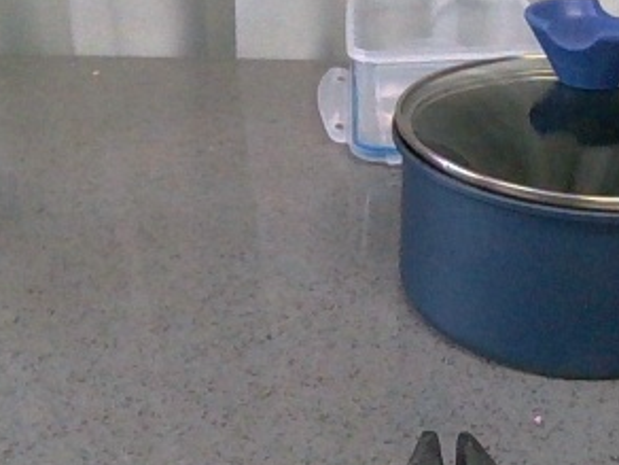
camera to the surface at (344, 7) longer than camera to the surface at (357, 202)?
Yep.
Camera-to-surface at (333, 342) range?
About 389 millimeters.
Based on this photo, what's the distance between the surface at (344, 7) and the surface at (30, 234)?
About 376 millimeters.
